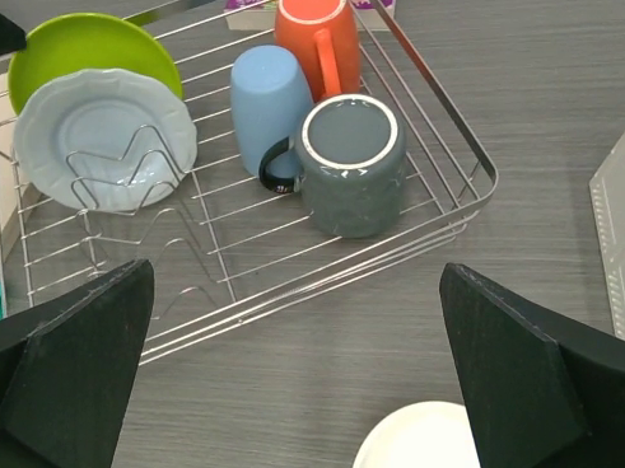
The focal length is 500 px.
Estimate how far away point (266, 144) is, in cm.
41.1
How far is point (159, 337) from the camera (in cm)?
43.6
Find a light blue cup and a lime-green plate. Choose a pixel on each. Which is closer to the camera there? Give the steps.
Light blue cup: at (271, 102), depth ≈ 38.0 cm
Lime-green plate: at (70, 43), depth ≈ 42.9 cm
Compare the depths: 38.0 < 42.9
Closer: light blue cup
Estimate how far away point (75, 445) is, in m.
0.100
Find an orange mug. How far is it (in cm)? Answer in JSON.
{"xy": [317, 28], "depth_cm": 40.6}
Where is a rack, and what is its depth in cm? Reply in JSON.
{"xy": [238, 254], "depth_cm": 46.4}
